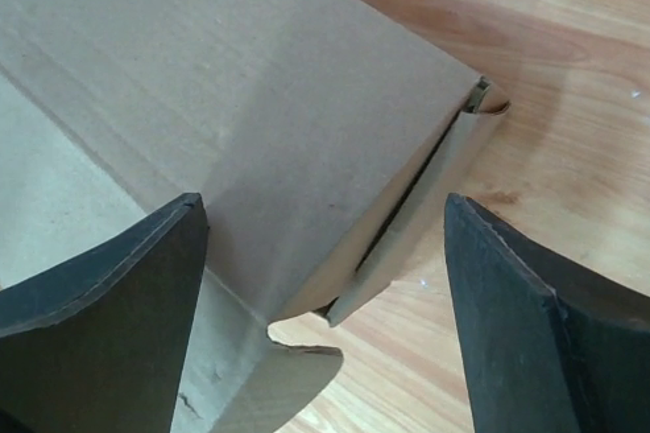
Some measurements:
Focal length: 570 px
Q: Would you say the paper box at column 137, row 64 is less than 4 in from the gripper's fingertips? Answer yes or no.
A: Yes
